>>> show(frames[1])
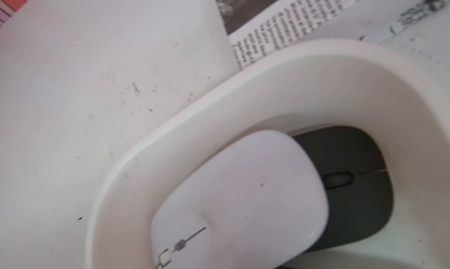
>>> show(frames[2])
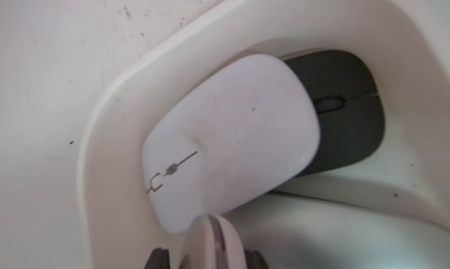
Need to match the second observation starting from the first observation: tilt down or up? down
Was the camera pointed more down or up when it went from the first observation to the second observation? down
